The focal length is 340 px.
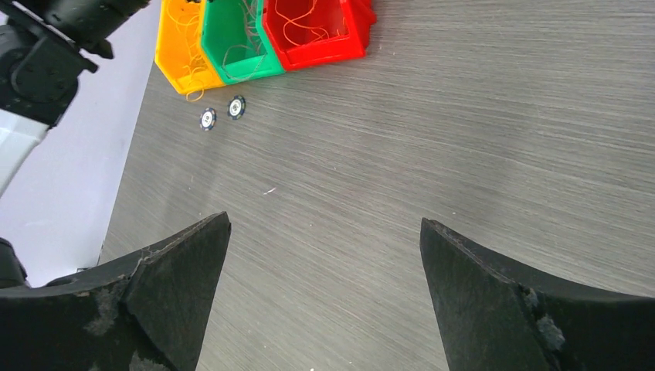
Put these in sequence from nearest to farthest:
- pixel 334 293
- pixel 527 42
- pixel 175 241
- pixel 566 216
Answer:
pixel 175 241 → pixel 566 216 → pixel 527 42 → pixel 334 293

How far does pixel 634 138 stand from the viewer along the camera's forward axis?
271 millimetres

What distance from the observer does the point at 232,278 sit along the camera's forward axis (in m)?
0.506

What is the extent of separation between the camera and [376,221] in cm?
38.8

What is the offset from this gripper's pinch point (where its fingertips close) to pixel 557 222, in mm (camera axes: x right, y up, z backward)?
(205, -15, -144)

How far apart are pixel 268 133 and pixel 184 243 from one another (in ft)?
1.321

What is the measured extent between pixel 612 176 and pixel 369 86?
0.258 meters

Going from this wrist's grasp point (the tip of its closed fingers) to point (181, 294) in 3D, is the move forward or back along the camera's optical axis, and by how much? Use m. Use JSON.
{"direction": "back", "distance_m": 0.045}

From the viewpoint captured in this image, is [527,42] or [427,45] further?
[427,45]

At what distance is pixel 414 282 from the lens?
1.173 feet

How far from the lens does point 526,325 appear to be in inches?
2.77

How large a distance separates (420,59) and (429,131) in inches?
3.32

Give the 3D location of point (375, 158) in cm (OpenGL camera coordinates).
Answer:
(5.5, 3.4, -39.7)

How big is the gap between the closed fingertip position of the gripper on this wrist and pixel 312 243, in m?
0.291

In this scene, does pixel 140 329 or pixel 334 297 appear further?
pixel 334 297

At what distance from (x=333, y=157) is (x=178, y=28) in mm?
374

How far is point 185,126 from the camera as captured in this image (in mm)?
611

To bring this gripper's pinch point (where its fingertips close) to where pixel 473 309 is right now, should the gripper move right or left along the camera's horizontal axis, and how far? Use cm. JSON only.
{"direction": "right", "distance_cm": 4.4}

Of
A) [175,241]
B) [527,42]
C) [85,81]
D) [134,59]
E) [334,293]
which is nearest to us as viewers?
[175,241]

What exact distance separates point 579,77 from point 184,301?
1.166ft

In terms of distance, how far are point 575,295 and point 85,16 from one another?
38.2 centimetres

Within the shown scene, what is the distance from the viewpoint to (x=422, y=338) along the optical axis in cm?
34.7

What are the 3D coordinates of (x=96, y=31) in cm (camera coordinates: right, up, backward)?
(-21.1, 14.1, -30.0)

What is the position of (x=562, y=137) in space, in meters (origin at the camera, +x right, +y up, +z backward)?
(0.210, 0.044, -0.298)

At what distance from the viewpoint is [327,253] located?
0.420 m

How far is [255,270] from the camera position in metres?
0.483

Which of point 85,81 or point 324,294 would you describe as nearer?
point 324,294
